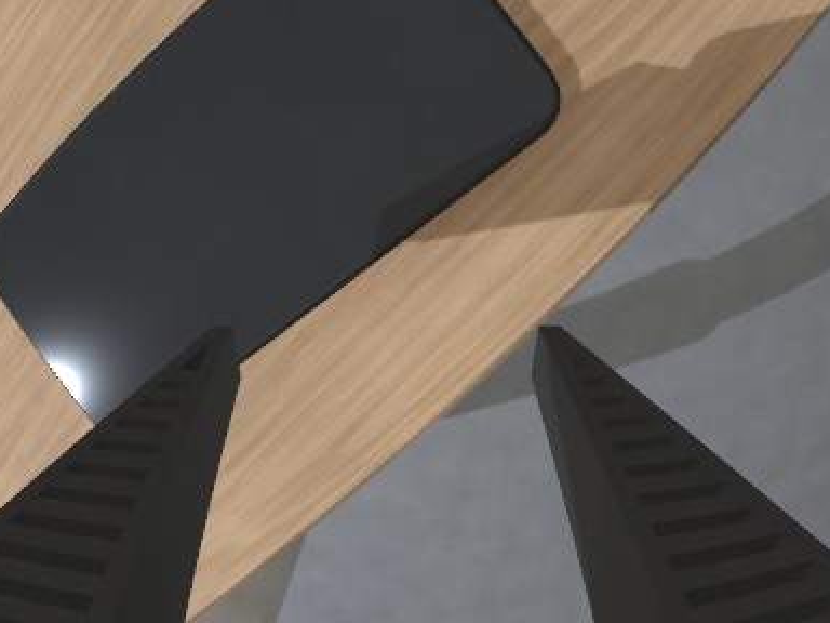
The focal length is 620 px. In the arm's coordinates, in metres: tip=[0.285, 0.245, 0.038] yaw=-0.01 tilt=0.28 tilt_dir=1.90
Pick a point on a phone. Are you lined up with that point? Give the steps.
Phone: pixel (269, 150)
Going straight down, the gripper lands at: (399, 302)
Offset right in the image ≈ -0.028 m
Offset up in the image ≈ 0.036 m
Image right, in the arm's axes = (cos(yaw), sin(yaw)) = (cos(-0.01), sin(-0.01)) = (1.000, -0.010)
Image up, in the arm's axes = (-sin(yaw), cos(yaw)) = (0.010, 1.000)
Move = offset right × image right + offset up × image up = -0.028 × (1.000, -0.010) + 0.036 × (0.010, 1.000) = (-0.028, 0.036) m
Target = tip + move = (0.285, 0.245) + (-0.028, 0.036) = (0.257, 0.281) m
Distance to move = √((-0.028)² + 0.036²) = 0.046 m
Lined up (within 0.02 m)? 0.046 ≥ 0.02, so no
